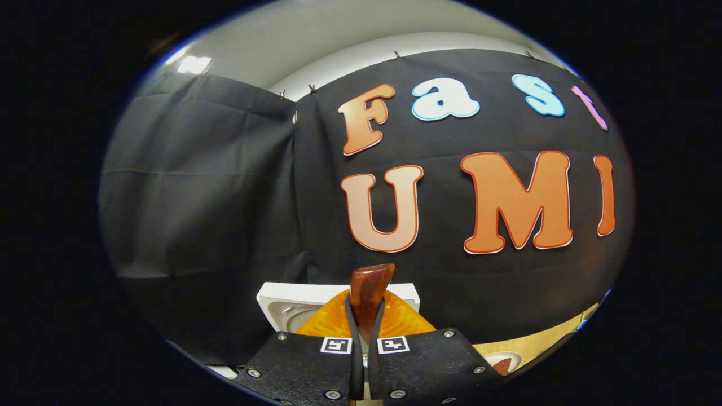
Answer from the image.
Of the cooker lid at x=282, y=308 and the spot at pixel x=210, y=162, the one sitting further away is the spot at pixel x=210, y=162.
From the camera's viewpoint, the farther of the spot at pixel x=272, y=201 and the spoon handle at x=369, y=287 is the spot at pixel x=272, y=201.
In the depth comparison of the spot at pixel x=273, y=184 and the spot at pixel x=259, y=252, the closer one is the spot at pixel x=259, y=252.
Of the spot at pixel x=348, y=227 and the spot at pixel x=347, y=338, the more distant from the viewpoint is the spot at pixel x=348, y=227.
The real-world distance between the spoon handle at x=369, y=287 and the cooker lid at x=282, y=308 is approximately 181 mm.
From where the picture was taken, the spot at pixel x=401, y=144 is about 559 mm away.
